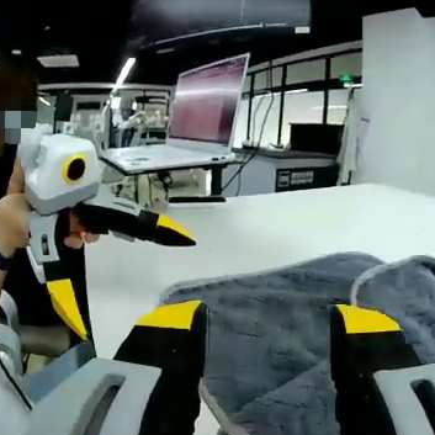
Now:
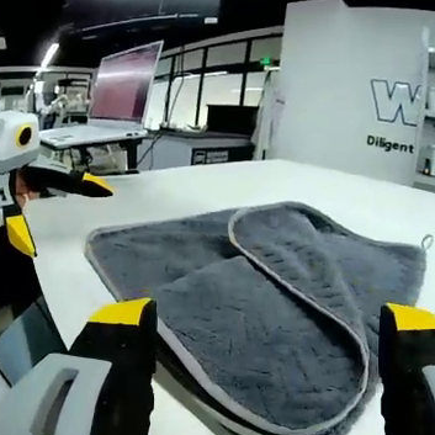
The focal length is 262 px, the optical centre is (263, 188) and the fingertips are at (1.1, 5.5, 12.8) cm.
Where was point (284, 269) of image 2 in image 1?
[422, 355]
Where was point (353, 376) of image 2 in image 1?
out of view
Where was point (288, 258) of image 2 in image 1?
[424, 337]
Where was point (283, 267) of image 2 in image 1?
[421, 352]
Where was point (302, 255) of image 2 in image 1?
out of view
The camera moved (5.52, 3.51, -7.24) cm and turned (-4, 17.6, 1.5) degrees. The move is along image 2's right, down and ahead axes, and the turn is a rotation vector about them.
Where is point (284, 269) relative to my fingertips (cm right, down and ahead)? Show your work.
Same point in image 1: (422, 355)
Lens distortion: too large to triangulate
Depth by eye ≈ 26.0 cm
Right of the camera ≈ 2.1 cm
Down from the camera ≈ 8.3 cm
From the fingertips = (right, down, depth) − fingertips = (2.1, 8.3, 26.0) − (1.1, 5.5, 12.8) = (1.0, 2.8, 13.2) cm
Would the fingertips close on that exact spot? no
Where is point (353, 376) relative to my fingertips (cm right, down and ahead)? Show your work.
Same point in image 1: out of view, so can't triangulate
Depth by eye ≈ 13.6 cm
Right of the camera ≈ 6.1 cm
Down from the camera ≈ 12.8 cm
From the fingertips = (right, down, depth) − fingertips = (6.1, 12.8, 13.6) − (1.1, 5.5, 12.8) = (5.0, 7.3, 0.8) cm
Would the fingertips close on that exact spot? no
